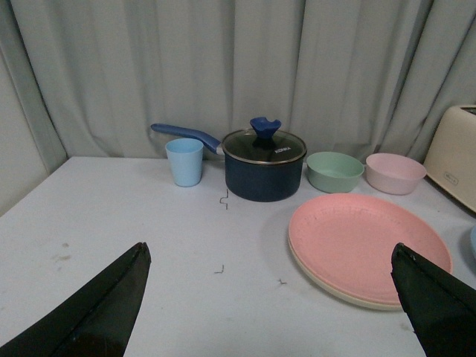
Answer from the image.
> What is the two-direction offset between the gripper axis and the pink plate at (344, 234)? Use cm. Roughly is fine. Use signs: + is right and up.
17, -25
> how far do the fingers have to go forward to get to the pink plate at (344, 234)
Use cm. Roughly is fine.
30
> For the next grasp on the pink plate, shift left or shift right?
right
